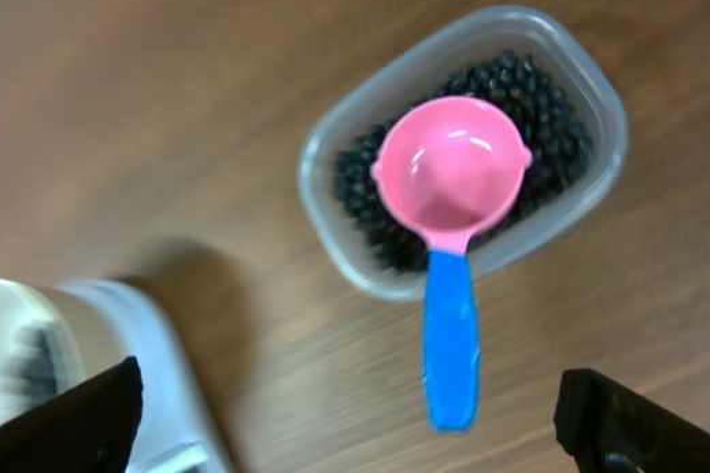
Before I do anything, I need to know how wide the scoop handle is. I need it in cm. 2.5 centimetres.
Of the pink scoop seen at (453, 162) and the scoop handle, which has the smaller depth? The scoop handle.
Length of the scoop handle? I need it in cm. 8.1 centimetres.
